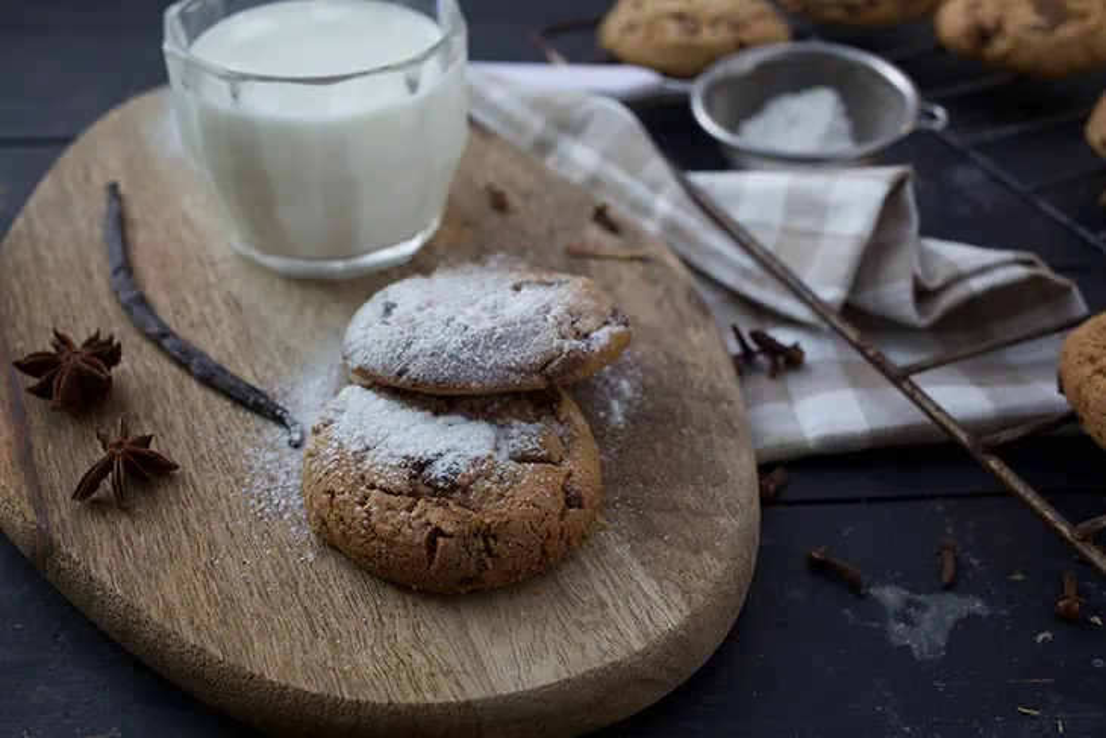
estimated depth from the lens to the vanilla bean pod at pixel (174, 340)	584 mm.
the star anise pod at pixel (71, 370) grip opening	28 mm.
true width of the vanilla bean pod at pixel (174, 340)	6 mm.
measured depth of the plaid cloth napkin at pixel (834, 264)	623 mm.
